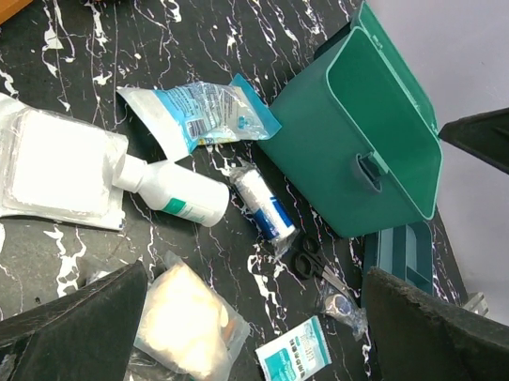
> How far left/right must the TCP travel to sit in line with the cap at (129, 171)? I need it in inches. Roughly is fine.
4 inches to the left
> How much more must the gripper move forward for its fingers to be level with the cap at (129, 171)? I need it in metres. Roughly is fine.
0.15 metres
